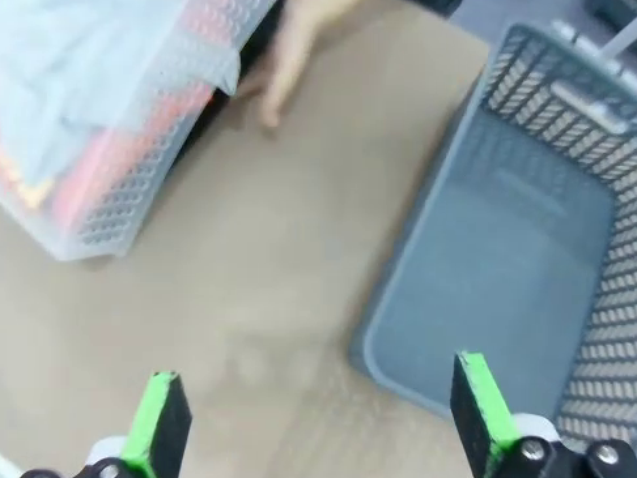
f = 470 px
[INFO] the spot at (314,111) camera depth: 42.6 centimetres.
[INFO] farther item, the spot at (243,115) vs the spot at (80,308): The spot at (243,115).
[INFO] the spot at (89,31) range from camera: 27.6 centimetres.
[INFO] depth reading for the spot at (297,367): 36.9 centimetres.
[INFO] the spot at (314,111) distance from the spot at (243,115): 6.4 centimetres.
[INFO] camera depth of the spot at (245,118): 41.7 centimetres.
[INFO] direct distance the spot at (89,31)–the spot at (297,367): 29.5 centimetres.
